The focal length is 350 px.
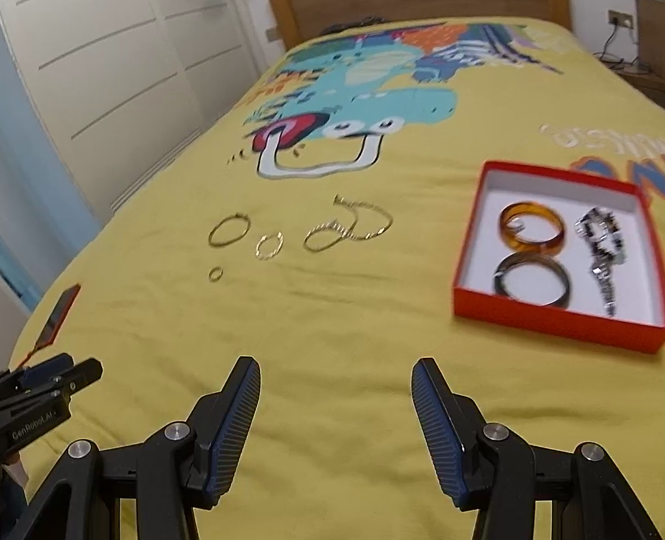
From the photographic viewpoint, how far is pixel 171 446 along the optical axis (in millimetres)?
68

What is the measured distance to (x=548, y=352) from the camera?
231mm

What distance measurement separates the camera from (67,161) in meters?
0.846

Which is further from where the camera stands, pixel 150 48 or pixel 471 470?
pixel 150 48

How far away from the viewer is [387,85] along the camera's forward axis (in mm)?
827

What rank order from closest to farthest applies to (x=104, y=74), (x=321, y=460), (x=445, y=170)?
1. (x=321, y=460)
2. (x=445, y=170)
3. (x=104, y=74)

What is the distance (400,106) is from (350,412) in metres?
0.641

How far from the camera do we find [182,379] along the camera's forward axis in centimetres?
32.8

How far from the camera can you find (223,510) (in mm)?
216

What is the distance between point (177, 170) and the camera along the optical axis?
0.821 m

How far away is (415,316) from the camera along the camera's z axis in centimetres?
29.9

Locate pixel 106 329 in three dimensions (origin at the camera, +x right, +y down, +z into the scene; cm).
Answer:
(-33.3, 8.6, 42.5)

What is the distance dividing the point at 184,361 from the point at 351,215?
26.3 centimetres

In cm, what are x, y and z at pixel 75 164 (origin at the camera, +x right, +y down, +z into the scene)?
(-85.8, -35.6, 88.2)

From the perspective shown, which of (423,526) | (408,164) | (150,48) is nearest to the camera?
(423,526)

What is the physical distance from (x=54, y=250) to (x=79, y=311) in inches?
45.57

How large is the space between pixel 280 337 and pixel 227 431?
0.836 ft

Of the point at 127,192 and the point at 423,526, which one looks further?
the point at 127,192

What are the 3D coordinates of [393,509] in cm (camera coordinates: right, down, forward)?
(4.1, 16.0, 18.9)

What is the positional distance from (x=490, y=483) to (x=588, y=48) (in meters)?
2.083

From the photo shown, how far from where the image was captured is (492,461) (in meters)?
0.067

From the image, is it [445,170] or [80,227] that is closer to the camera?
[445,170]

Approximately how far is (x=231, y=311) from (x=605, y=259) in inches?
16.06
